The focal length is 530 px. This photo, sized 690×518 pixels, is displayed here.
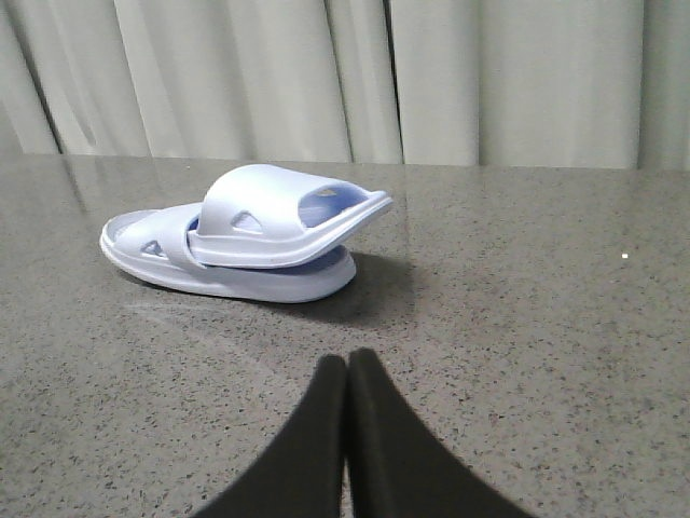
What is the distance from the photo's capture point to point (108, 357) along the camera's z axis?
1.210ft

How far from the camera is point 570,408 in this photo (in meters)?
0.275

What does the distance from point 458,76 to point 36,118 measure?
0.790 metres

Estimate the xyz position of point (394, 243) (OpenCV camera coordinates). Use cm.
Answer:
(4.1, -0.4, 47.6)

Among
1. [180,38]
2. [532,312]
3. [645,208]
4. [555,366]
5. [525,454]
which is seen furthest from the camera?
[180,38]

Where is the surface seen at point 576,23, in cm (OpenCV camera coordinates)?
(22.9, -22.7, 53.8)

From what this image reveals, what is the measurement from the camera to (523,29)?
57.2 cm

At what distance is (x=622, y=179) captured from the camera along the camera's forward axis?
54.3 centimetres

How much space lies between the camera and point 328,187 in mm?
366

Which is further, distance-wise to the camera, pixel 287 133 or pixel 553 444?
pixel 287 133

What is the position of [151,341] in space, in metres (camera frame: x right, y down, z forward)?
(-0.142, 0.067, 0.381)

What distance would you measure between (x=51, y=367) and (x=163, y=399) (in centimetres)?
10.5

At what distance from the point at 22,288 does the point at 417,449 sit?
20.19 inches

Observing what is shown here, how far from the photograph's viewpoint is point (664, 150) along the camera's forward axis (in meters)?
0.561

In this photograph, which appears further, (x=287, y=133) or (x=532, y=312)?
(x=287, y=133)

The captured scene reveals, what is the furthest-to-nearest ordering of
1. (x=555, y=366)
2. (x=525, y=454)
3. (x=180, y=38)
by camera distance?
(x=180, y=38) → (x=555, y=366) → (x=525, y=454)

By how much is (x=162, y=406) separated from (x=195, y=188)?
42.7 centimetres

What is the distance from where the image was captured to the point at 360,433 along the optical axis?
0.276 feet

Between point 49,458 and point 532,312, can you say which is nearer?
point 49,458

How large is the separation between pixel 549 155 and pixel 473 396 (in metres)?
0.404

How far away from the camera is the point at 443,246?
457 mm

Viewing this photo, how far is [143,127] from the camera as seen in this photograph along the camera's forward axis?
2.840ft

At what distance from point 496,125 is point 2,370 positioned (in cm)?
54.3
